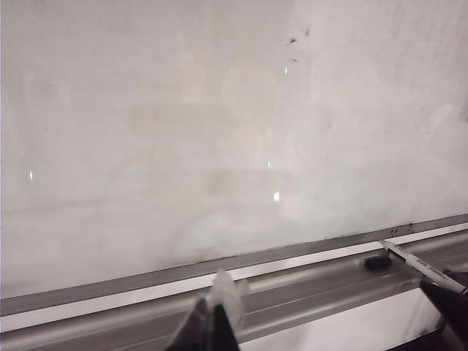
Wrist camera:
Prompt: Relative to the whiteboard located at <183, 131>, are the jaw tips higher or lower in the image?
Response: Lower

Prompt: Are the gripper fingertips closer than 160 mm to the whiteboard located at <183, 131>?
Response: No

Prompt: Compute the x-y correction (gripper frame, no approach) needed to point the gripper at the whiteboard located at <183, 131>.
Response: Left: 40 mm, down: 23 mm

